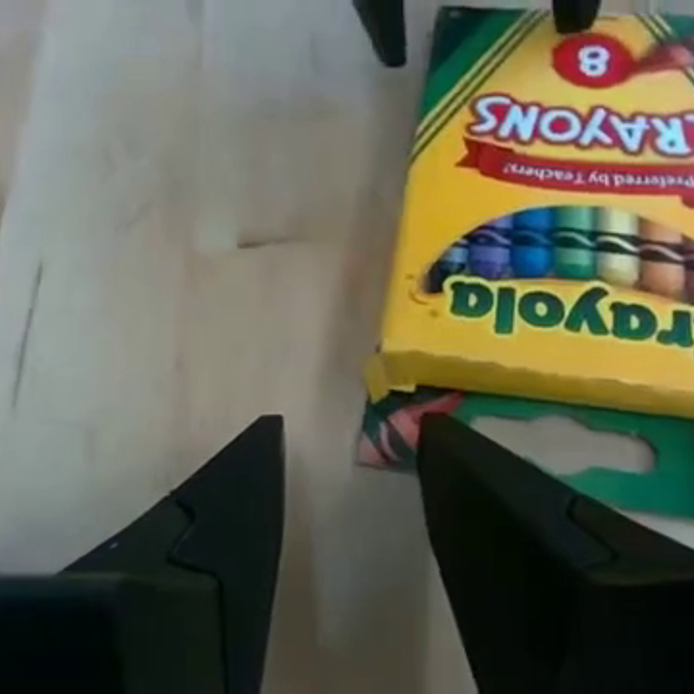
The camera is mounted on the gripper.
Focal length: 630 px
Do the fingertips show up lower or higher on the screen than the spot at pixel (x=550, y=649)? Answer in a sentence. In the 2D image, the fingertips appear higher than the spot at pixel (x=550, y=649).
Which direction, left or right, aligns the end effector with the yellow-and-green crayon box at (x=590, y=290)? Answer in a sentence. With the gripper as reference, the yellow-and-green crayon box at (x=590, y=290) sits to the right.
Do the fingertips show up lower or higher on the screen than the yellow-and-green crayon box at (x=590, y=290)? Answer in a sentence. In the image, the fingertips appear lower than the yellow-and-green crayon box at (x=590, y=290).
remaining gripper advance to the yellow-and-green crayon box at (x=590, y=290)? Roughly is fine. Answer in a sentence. For the fingertips to be even with the yellow-and-green crayon box at (x=590, y=290), the arm must advance 0.01 metres.
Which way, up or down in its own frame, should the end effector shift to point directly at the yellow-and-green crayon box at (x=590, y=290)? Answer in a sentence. For pointing at the yellow-and-green crayon box at (x=590, y=290), the required vertical shift in the tool frame is up.
